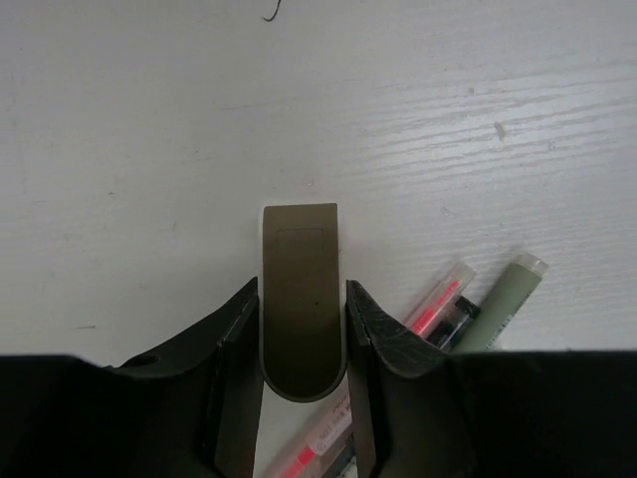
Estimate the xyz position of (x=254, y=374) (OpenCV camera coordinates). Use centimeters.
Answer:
(-2.1, 4.0, 12.0)

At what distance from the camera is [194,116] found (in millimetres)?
171

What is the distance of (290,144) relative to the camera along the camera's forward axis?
0.544 ft

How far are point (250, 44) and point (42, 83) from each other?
0.10m

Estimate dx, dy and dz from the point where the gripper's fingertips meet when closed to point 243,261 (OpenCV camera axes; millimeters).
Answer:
(-28, -9, 22)

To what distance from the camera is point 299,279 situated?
0.12 m

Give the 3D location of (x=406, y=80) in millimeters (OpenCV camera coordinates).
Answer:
(35, -67, 158)

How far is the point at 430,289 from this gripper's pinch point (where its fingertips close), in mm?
52

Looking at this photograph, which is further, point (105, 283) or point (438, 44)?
point (105, 283)

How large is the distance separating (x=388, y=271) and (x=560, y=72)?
10.3cm

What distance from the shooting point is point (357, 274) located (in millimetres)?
165

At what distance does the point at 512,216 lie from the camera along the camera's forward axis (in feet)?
0.51

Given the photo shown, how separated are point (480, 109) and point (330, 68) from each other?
2.48 inches

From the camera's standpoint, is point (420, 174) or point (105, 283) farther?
point (105, 283)

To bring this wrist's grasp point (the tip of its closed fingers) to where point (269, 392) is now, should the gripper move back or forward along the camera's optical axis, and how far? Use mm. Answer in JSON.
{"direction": "forward", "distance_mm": 24}

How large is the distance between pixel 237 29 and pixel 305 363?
0.463 feet

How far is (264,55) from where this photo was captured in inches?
6.51

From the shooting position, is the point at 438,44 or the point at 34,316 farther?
the point at 34,316

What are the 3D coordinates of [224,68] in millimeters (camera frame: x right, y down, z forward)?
(-42, -76, 168)

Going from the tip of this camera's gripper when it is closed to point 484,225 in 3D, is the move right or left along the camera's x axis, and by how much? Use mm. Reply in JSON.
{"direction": "right", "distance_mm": 72}

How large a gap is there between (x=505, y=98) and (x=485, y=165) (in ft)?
0.09

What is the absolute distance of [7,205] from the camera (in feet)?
0.61

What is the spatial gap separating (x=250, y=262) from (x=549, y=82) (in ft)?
0.46

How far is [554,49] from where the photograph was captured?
0.491 ft

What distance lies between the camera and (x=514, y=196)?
0.15m
